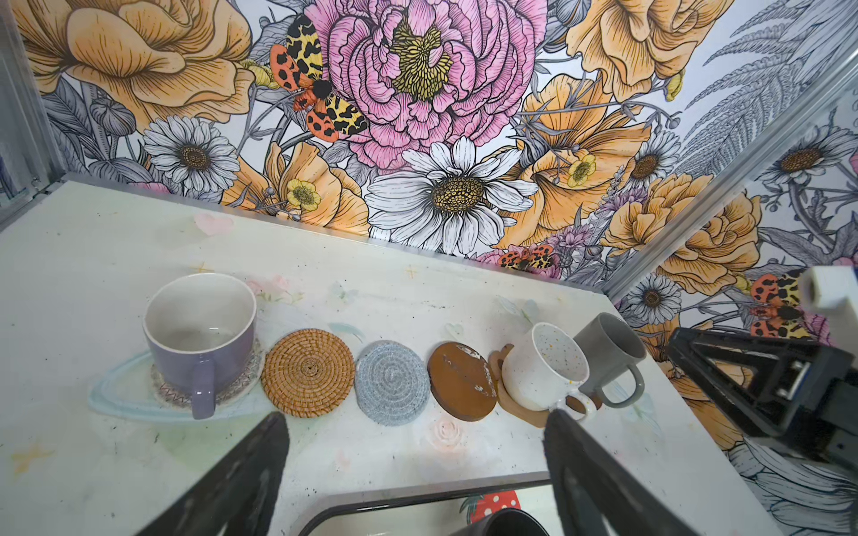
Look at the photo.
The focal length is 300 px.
**How far would the fingers have to move in a straight line to touch the beaded coaster at (241, 385)? No need to be exact.**
310 millimetres

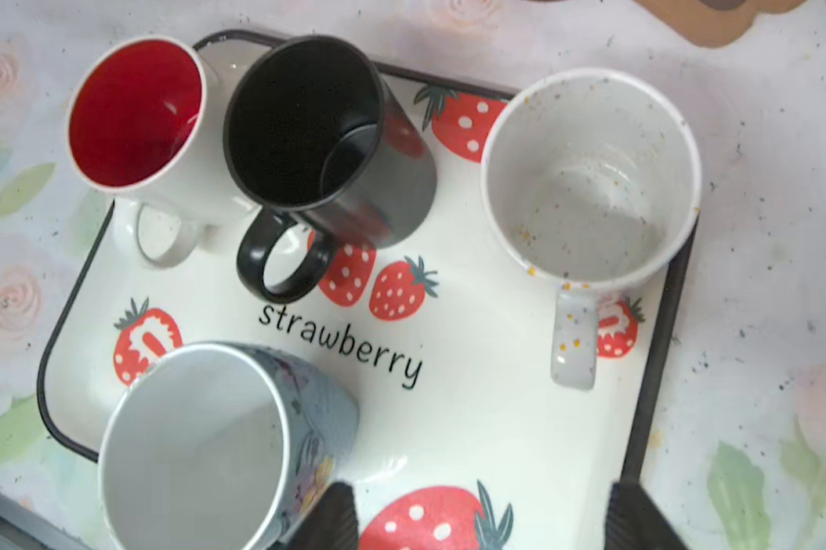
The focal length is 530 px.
**How far would the fingers have to move in a straight line to touch the tray at (500, 411)? No need to be exact.**
203 millimetres

